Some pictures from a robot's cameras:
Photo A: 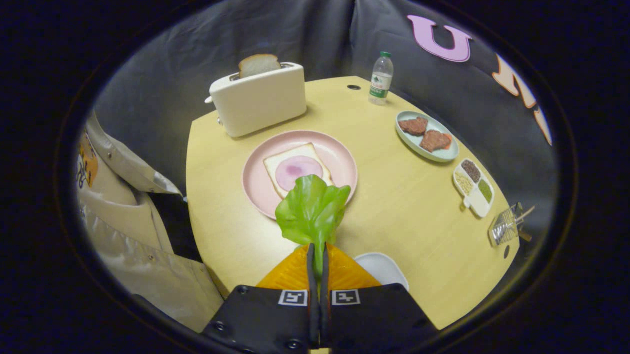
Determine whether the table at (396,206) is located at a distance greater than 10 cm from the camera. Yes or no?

yes

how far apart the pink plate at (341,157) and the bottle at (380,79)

approx. 32.3 cm

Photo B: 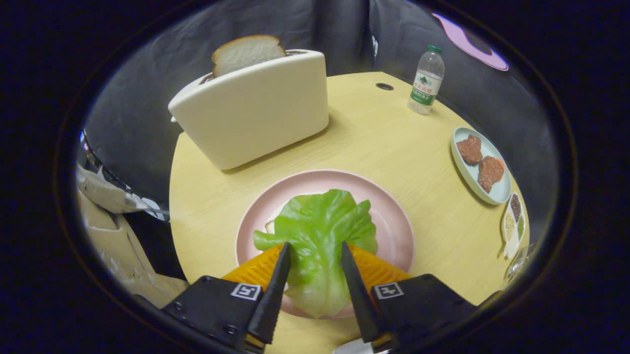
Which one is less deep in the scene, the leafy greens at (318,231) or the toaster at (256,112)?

the leafy greens

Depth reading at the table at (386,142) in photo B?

approx. 27.2 cm

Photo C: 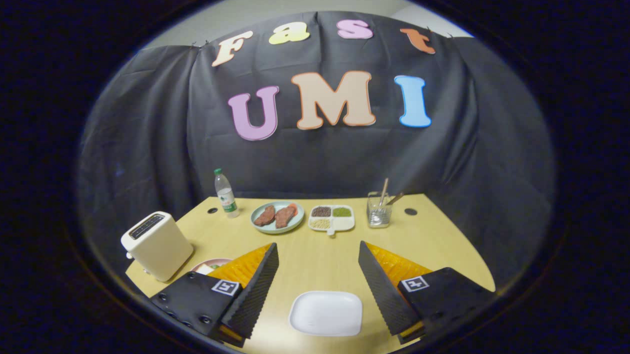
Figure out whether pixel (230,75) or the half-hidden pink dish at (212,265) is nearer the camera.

the half-hidden pink dish at (212,265)

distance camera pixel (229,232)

approx. 51.0 cm

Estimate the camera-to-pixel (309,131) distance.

approx. 67.4 cm

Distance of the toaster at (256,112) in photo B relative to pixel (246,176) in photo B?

approx. 11.7 cm

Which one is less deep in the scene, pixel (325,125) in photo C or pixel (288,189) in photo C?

pixel (325,125) in photo C

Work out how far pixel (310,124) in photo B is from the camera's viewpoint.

approx. 24.5 cm

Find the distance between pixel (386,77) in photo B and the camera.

approx. 44.1 cm

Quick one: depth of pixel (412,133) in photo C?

approx. 61.4 cm

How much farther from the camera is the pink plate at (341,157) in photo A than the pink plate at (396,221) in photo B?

14.3 cm

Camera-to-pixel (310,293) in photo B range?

approx. 10.7 cm

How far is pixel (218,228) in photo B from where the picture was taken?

approx. 19.7 cm

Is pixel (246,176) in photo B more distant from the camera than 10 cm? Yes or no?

yes

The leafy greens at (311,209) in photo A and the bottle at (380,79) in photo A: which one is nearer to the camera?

the leafy greens

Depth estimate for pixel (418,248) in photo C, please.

approx. 37.0 cm

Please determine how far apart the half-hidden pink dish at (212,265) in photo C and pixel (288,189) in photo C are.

approx. 55.2 cm

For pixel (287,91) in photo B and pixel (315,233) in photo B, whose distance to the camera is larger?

pixel (287,91) in photo B

